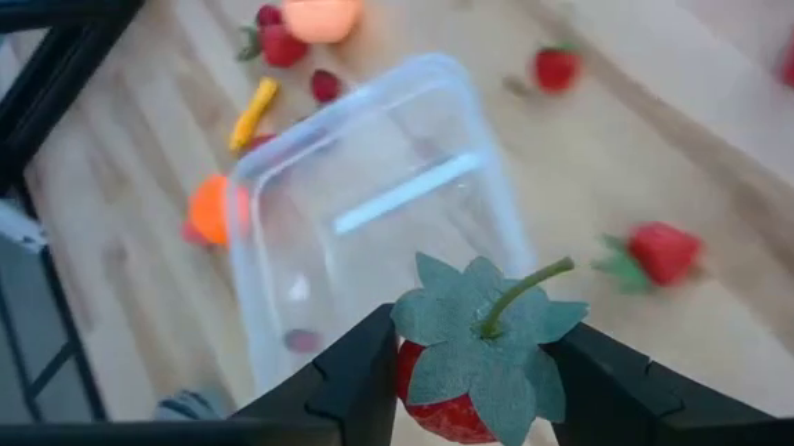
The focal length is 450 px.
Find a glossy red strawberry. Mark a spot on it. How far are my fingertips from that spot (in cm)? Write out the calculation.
Where the fingertips would meet: at (477, 323), depth ≈ 10.9 cm
Glossy red strawberry: at (664, 249), depth ≈ 21.5 cm
Ahead = object depth − fingertip depth = 21.5 − 10.9 = 10.6 cm
Right of the fingertips ≈ 10.0 cm
Down from the fingertips ≈ -1.7 cm
Total distance = √(ahead² + right² + down²) = √(10.6² + 10.0² + (-1.7)²) = 14.7 cm
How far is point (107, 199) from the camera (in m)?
0.442
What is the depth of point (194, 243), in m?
0.383
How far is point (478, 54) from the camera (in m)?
0.292
